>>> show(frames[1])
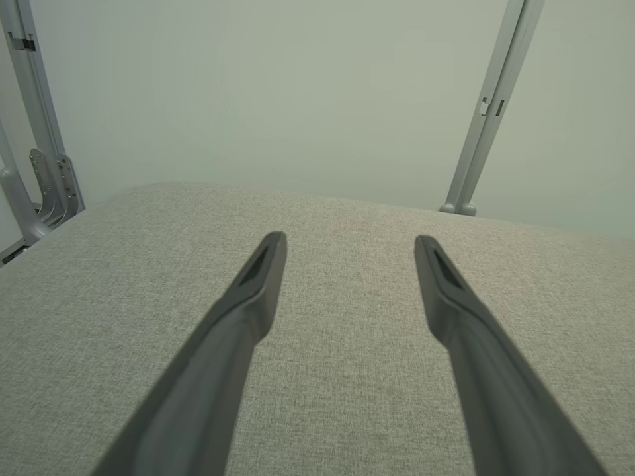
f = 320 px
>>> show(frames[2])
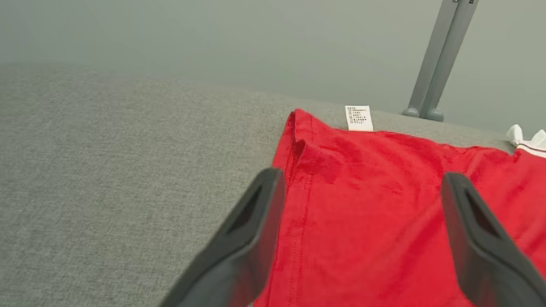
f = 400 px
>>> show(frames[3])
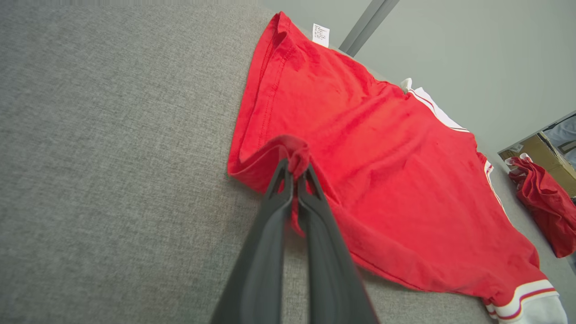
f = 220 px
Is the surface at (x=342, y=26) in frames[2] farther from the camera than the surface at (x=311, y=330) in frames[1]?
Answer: yep
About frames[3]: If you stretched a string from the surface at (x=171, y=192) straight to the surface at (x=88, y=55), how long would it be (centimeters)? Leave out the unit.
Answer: 10.8
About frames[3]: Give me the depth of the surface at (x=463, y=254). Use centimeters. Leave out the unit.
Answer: 20.6
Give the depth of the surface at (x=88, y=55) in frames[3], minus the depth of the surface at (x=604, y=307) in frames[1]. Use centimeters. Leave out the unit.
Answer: -16.0
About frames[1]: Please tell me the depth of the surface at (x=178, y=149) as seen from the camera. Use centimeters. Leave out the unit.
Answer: 64.1
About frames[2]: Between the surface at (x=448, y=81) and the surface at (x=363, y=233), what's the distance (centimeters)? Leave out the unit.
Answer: 58.3
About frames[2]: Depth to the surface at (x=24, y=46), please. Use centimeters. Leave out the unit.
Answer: 67.0
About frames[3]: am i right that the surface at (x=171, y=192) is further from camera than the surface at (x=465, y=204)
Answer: nope
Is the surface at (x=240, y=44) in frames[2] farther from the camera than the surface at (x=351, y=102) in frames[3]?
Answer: yep
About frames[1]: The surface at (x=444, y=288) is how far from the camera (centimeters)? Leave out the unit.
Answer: 8.5
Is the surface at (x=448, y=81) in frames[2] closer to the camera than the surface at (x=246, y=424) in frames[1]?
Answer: nope
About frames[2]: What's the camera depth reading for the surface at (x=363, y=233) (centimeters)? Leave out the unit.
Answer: 25.6
